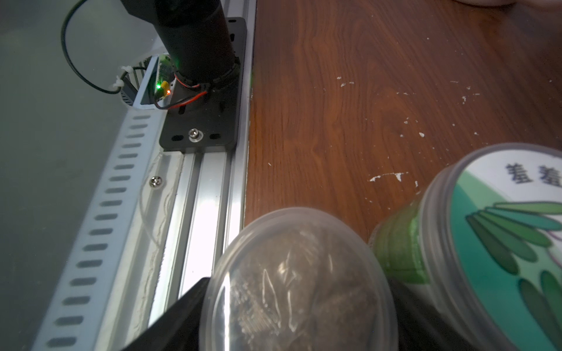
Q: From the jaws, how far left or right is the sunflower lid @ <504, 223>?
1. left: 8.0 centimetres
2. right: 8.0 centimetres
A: 2
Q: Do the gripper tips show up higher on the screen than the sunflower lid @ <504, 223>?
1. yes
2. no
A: 2
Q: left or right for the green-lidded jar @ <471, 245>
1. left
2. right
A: 2
